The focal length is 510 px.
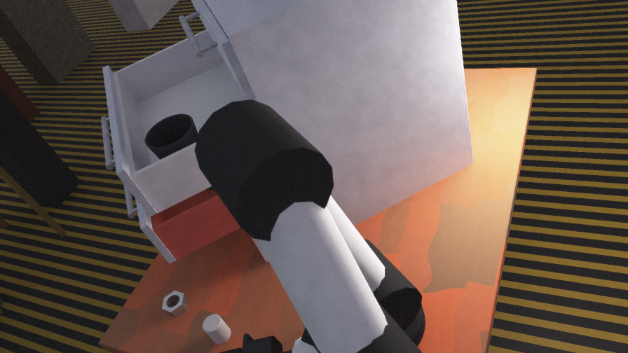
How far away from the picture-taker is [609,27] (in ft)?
6.815

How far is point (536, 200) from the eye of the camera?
159.1 cm

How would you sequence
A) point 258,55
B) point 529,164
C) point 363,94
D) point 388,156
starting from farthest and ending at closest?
point 529,164 > point 388,156 > point 363,94 > point 258,55

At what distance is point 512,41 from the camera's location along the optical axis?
86.56 inches

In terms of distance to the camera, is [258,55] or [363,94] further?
[363,94]

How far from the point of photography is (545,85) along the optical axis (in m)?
1.947

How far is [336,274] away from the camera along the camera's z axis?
0.488 meters

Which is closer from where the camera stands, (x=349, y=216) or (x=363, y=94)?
(x=363, y=94)

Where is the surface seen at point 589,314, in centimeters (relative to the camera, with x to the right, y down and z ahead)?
(70.3, 35.3, 130.1)

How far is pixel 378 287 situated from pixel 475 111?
540 mm

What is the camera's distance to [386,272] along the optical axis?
0.669 m

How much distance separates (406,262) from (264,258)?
24.7 cm

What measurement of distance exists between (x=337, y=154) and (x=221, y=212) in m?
0.205

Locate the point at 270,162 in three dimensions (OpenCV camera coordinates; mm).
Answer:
(-37, -12, 437)

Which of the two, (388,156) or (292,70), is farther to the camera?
(388,156)

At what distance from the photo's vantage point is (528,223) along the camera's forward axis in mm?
1543

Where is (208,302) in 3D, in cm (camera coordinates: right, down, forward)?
(-18.5, 22.1, 89.3)

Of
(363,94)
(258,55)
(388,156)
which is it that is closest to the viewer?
(258,55)

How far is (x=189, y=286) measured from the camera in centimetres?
93.2

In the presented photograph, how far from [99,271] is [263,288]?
1.294 metres

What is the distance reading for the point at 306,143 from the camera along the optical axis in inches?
18.31

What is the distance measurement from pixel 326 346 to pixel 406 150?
1.436 ft

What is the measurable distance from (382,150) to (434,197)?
150 mm
